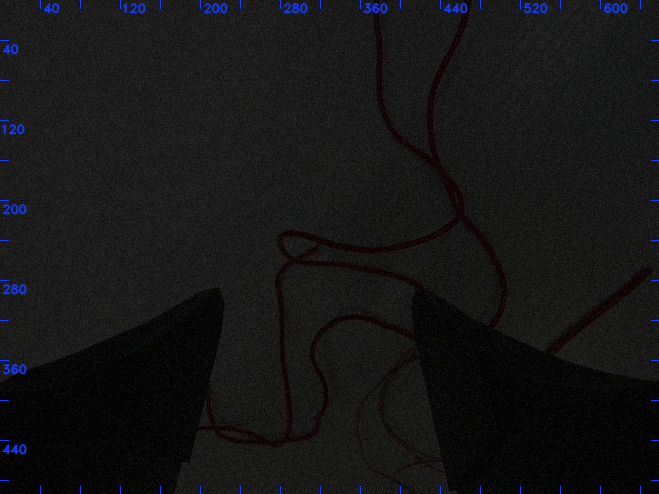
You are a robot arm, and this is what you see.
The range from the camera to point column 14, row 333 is thirty-one centimetres.
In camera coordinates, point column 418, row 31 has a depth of eighteen centimetres.
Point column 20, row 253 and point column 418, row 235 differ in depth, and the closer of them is point column 418, row 235.
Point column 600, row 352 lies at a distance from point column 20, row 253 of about thirty-seven centimetres.
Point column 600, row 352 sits eighteen centimetres from the camera.
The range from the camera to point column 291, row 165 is twenty-one centimetres.
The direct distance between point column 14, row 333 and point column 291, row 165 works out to twenty-seven centimetres.
